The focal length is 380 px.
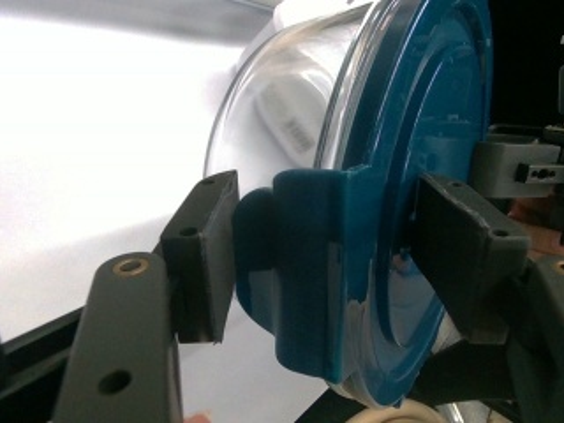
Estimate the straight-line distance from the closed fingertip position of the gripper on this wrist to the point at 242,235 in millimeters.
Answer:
24

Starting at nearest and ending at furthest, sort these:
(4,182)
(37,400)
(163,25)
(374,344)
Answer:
(37,400)
(374,344)
(4,182)
(163,25)

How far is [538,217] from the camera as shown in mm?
229

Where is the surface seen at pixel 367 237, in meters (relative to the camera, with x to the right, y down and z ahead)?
(0.022, 0.007, 0.098)

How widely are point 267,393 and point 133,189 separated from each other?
13.1 cm

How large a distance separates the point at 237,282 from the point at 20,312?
96 millimetres

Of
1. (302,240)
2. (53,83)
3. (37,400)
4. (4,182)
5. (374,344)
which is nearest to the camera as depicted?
(37,400)

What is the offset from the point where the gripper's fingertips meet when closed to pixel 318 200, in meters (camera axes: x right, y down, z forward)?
(-0.002, 0.002, -0.018)

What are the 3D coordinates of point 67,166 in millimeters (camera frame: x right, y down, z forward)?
(-100, -21, 185)

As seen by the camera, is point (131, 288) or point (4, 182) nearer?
point (131, 288)

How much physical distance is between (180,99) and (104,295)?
201mm

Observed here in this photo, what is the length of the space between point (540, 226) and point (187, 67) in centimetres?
24.9

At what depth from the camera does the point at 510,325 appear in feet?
0.245

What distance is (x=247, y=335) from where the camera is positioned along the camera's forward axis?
0.214 m

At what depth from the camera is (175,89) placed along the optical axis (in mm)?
247

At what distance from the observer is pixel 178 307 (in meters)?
0.082

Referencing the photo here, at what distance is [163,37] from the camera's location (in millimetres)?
256

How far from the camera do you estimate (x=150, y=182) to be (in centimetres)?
21.0

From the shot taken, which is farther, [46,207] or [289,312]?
[46,207]

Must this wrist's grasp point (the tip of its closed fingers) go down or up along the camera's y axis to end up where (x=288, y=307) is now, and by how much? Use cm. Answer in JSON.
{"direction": "down", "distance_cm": 3.0}

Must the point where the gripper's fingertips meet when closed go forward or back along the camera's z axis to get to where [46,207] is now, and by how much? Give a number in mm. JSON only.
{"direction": "forward", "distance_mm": 65}

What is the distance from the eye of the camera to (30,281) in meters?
0.158

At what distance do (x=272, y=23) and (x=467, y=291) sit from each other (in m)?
0.225

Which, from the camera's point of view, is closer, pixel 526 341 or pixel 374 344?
pixel 526 341

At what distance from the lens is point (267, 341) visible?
221 mm

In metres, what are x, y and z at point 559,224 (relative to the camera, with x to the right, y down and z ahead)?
(0.159, 0.008, 0.209)

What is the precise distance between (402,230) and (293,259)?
0.039m
